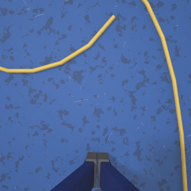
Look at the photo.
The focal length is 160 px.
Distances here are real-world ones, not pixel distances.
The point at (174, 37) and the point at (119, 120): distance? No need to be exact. ~86 mm
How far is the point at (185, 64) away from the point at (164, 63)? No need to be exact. ~19 mm
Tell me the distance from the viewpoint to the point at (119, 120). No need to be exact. ~140 mm
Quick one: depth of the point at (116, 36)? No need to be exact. ~141 mm
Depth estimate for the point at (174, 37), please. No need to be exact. ~141 mm
